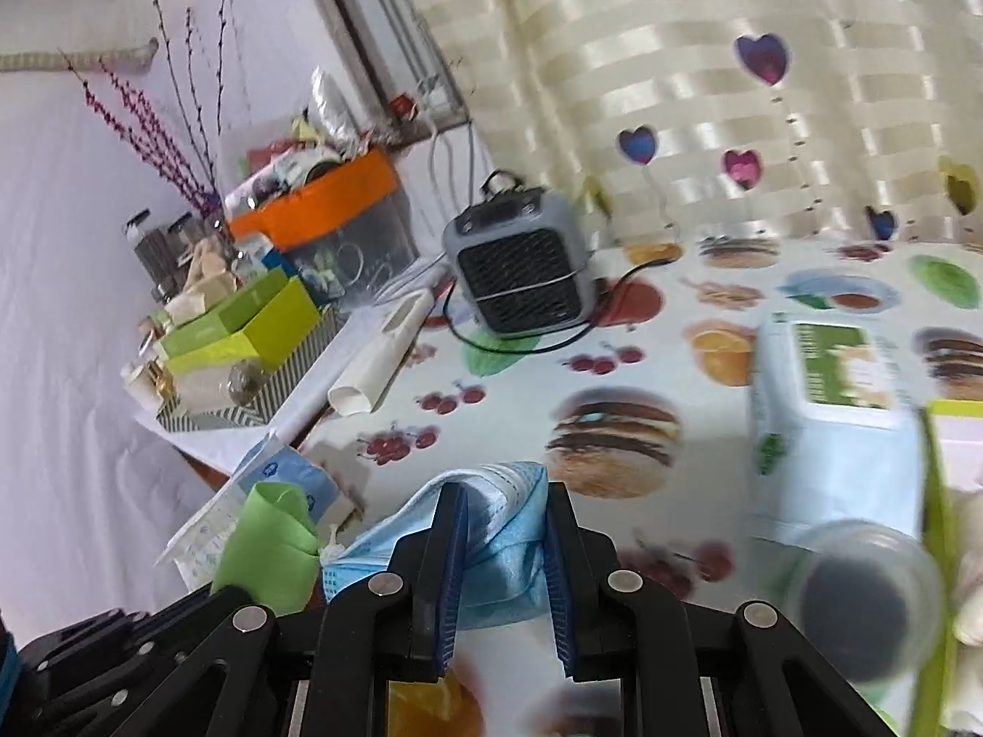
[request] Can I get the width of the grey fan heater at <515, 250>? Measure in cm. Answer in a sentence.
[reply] That'd be about 11.6 centimetres.
